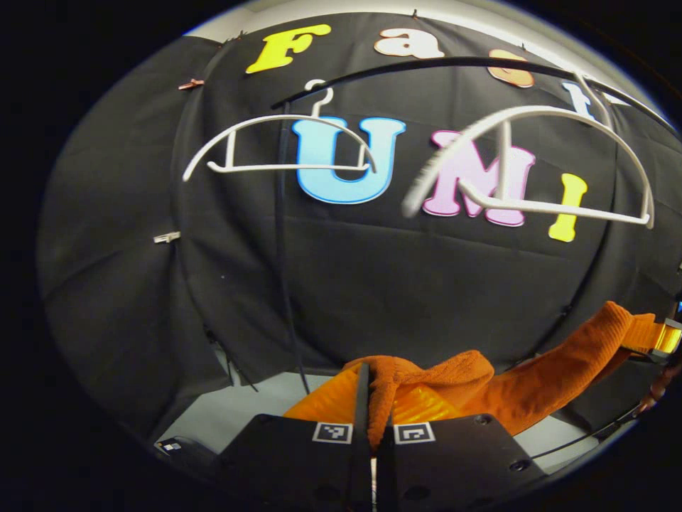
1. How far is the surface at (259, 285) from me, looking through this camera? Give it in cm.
About 83.9 cm.
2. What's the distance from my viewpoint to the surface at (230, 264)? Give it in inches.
About 31.1 in.
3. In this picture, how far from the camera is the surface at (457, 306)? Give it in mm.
About 703 mm.
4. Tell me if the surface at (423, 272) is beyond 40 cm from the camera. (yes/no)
Yes.
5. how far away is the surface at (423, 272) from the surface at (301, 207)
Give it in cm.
About 43.9 cm.
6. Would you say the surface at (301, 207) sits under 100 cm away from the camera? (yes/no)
Yes.
